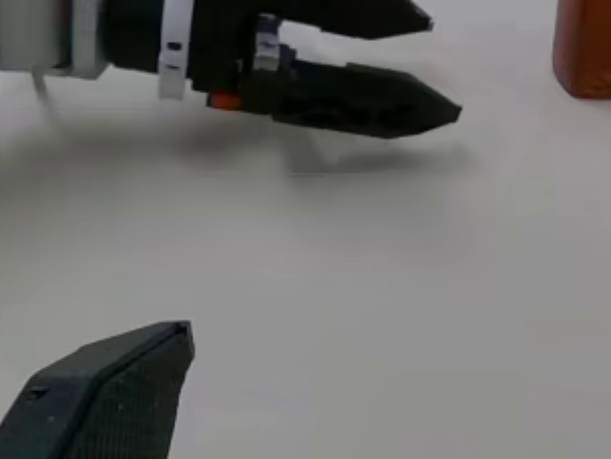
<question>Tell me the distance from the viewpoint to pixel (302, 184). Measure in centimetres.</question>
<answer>33.4 centimetres</answer>
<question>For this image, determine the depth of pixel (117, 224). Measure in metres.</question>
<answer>0.321 metres</answer>
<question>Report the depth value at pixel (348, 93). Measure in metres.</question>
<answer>0.319 metres</answer>
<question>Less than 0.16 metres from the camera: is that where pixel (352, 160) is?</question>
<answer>no</answer>
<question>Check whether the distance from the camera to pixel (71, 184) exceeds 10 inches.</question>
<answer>yes</answer>
